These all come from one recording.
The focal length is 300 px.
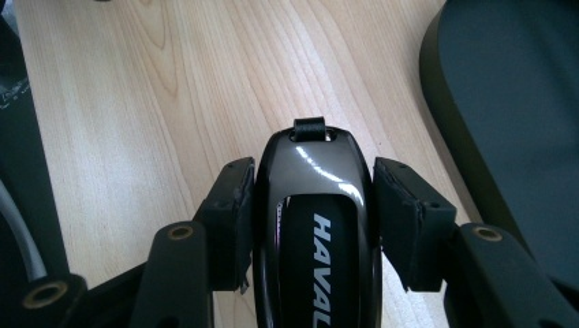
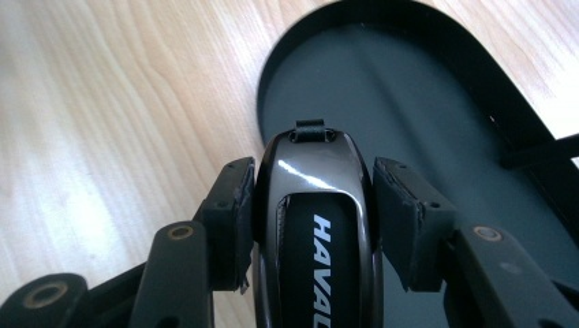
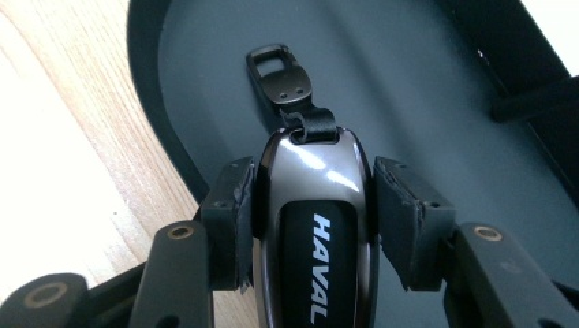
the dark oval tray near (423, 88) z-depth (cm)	15.0
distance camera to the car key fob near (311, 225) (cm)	8.6
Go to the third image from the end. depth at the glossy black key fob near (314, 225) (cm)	8.6
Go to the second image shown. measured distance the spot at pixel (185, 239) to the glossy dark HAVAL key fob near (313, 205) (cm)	3.6
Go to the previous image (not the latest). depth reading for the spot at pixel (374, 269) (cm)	8.4
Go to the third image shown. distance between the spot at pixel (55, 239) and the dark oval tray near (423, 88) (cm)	19.1
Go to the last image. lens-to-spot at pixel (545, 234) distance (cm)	14.8
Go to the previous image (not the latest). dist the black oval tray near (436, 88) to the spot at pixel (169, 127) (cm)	19.3
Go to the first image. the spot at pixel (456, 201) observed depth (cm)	19.7
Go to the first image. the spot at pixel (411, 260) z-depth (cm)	7.3
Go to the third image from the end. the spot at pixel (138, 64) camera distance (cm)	21.7
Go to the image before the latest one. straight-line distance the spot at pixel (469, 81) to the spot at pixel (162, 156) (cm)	22.3
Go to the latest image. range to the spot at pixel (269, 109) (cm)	14.0
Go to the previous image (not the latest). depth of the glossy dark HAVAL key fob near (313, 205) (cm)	8.5
